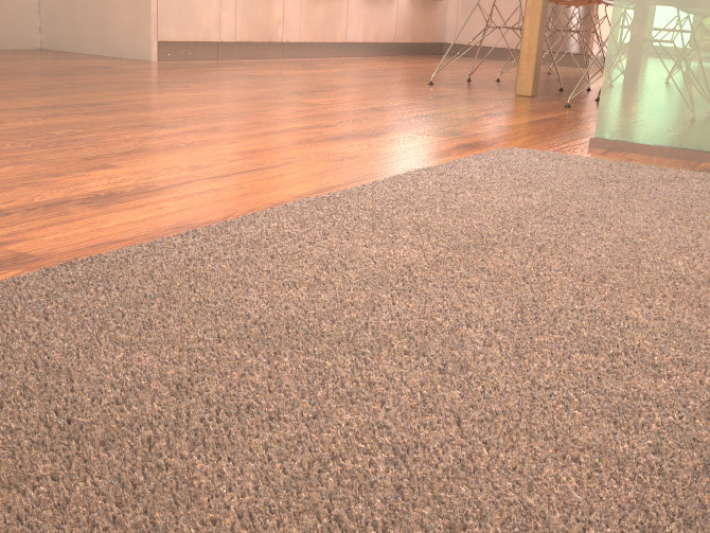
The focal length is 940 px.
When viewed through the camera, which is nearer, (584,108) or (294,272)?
(294,272)

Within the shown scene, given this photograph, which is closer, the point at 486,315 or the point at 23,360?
the point at 23,360

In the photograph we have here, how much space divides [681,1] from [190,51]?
9.87ft

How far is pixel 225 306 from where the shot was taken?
0.94m

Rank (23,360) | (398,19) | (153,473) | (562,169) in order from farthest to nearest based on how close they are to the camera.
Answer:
(398,19)
(562,169)
(23,360)
(153,473)

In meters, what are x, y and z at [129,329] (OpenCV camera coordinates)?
(-0.21, 0.06, 0.87)

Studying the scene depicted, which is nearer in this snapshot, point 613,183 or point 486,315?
point 486,315

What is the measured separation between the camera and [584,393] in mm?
777

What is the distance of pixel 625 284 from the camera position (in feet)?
3.68

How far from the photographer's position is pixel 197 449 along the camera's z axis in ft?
2.10

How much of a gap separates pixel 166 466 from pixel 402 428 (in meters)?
0.18

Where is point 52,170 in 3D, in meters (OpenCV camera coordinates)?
(-0.54, -0.17, 1.71)

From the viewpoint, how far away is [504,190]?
1707 mm

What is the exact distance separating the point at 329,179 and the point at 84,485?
127 centimetres

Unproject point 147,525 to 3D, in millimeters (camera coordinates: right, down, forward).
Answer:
(-121, 151, 538)

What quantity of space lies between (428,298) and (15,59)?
357 cm

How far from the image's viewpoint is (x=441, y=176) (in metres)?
1.81

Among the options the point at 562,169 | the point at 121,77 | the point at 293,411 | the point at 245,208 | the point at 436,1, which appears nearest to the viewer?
the point at 293,411

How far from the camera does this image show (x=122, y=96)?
9.76 feet

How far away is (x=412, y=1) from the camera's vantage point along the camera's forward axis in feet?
22.7

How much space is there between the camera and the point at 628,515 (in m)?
0.58

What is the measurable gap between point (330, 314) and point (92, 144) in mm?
1252

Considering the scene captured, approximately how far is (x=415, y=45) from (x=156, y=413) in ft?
22.1
